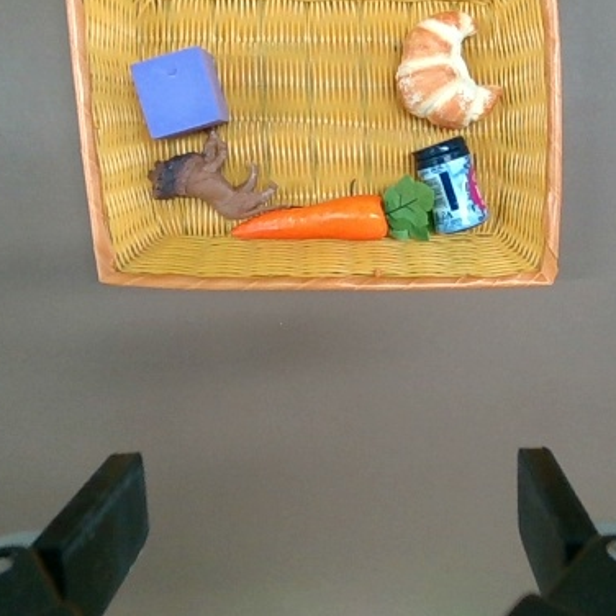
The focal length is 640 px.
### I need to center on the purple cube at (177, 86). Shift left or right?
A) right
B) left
B

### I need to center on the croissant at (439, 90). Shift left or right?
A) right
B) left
A

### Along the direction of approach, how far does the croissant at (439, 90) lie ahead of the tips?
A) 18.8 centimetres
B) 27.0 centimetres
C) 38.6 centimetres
C

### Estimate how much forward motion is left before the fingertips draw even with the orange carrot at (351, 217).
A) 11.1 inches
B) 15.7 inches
B

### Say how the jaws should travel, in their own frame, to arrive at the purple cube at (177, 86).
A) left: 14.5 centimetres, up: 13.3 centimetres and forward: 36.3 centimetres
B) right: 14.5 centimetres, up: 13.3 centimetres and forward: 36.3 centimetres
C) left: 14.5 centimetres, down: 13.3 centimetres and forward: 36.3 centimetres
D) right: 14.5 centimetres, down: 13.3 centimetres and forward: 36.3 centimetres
A

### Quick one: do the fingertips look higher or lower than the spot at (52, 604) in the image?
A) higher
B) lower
A

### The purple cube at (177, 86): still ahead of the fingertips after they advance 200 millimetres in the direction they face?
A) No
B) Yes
B

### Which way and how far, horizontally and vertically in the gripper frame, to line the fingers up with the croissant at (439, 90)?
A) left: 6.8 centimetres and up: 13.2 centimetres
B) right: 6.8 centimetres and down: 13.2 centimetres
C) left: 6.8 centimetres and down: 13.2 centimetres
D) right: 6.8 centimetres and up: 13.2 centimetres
D

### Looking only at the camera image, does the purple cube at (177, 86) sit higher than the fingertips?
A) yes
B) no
A

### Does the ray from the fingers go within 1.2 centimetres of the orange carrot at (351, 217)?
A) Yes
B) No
B

